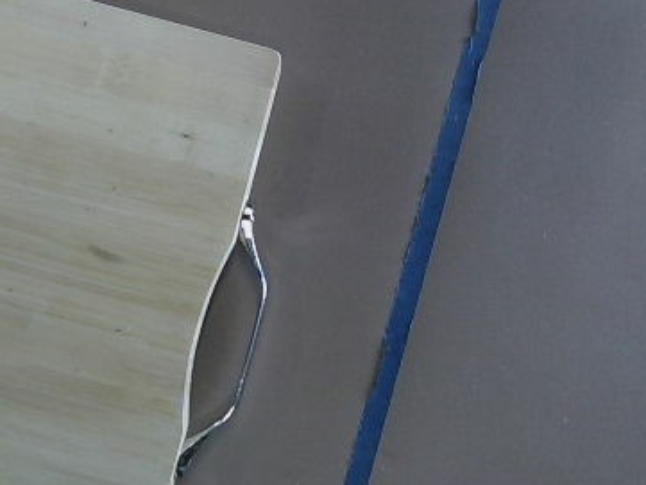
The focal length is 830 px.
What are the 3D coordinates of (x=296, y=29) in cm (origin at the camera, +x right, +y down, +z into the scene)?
(-1.2, -9.2, 35.4)

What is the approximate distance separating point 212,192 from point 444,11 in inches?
5.00

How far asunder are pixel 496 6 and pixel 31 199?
8.41 inches

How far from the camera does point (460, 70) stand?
0.36m

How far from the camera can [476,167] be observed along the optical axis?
0.36 m

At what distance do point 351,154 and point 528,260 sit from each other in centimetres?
8.9

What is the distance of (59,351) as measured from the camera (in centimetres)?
34.4

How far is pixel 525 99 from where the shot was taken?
358mm

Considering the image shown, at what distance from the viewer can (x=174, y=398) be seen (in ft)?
1.14

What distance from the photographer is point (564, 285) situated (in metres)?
0.36

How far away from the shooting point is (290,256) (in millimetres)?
357

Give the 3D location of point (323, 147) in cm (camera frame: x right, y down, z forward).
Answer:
(0.0, -4.1, 35.6)

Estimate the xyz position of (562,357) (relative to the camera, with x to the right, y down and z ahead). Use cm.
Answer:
(10.4, 5.0, 36.2)

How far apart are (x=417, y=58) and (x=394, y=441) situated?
16.6 cm

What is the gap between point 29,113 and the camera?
1.117ft

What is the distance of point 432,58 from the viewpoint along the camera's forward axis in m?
0.36

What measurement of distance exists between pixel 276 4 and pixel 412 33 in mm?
60

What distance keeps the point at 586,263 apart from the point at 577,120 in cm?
6.2
